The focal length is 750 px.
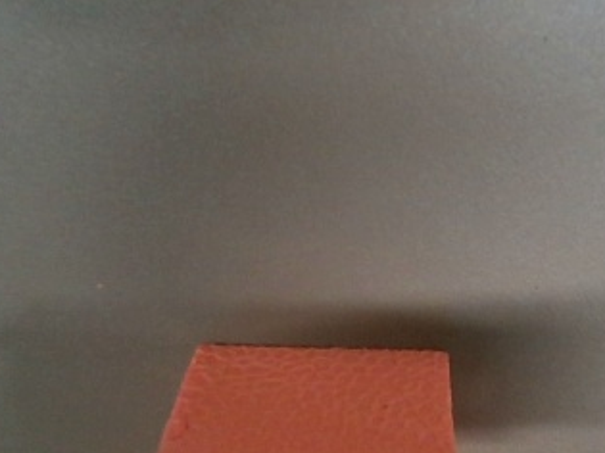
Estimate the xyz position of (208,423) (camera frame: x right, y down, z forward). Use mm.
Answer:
(-19, 40, 153)

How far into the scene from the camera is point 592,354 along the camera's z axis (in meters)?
0.17

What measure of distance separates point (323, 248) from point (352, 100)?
0.109 ft

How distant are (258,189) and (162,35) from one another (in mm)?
36

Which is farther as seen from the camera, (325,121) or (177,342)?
(177,342)

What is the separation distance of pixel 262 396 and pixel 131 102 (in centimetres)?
6.6

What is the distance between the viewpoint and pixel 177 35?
14.7 cm

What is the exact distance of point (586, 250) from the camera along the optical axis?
15.5cm

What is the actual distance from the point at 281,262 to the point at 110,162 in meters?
0.04

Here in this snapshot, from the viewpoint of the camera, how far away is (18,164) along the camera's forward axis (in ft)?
0.53

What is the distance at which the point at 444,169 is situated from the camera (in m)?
0.15

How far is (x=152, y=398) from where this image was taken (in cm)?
18.4

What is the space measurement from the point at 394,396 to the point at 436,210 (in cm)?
4.0

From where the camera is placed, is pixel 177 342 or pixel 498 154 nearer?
pixel 498 154

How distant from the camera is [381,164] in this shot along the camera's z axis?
15.2cm

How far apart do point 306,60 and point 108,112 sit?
0.138ft

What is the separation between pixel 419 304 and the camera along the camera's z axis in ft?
0.54

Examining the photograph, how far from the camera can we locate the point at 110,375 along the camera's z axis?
0.18 m

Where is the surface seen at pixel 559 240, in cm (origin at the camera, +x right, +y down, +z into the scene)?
(5.5, 0.3, 15.5)

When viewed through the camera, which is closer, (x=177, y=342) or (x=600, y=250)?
(x=600, y=250)

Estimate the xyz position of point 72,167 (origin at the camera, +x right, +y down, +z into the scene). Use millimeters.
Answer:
(-48, -12, 161)
